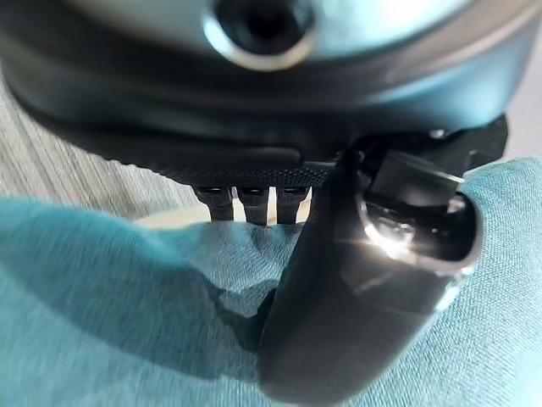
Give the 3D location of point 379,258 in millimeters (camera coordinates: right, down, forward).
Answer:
(23, 10, 60)

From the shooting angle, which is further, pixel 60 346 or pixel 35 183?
pixel 35 183

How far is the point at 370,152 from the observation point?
65 millimetres

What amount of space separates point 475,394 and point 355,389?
0.189 feet

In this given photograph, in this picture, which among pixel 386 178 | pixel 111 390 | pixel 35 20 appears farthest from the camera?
pixel 111 390

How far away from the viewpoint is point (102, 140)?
0.063 metres

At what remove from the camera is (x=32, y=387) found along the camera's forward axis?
0.331 ft

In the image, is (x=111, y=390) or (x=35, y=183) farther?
(x=35, y=183)

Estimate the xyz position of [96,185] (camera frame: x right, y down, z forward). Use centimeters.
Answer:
(-41.5, -6.3, 56.8)

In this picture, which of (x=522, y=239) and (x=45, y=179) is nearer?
(x=522, y=239)

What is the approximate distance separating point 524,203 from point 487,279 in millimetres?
52

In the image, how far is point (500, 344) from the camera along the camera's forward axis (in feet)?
0.357

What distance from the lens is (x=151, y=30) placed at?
45 millimetres

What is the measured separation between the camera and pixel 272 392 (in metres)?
0.097

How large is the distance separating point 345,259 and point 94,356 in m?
0.111

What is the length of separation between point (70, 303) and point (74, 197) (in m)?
0.556

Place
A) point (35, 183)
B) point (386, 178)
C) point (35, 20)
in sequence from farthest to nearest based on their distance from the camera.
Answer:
point (35, 183) > point (386, 178) > point (35, 20)

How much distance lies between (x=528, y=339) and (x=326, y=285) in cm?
11.1

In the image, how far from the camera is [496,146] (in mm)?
66

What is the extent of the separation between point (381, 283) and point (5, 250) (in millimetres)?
157

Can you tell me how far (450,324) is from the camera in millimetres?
108

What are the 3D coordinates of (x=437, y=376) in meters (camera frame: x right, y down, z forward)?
(0.062, 0.066, 0.104)

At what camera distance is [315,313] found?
0.073 meters
